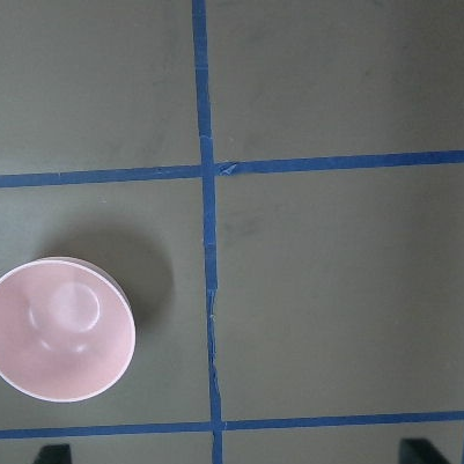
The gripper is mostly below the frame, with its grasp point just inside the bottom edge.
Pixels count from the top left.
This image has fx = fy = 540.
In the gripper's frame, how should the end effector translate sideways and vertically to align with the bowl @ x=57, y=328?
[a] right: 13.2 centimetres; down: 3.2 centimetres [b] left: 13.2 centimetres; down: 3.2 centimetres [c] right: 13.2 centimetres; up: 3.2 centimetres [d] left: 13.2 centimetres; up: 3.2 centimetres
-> [b] left: 13.2 centimetres; down: 3.2 centimetres
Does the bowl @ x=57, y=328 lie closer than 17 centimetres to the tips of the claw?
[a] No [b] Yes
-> [a] No
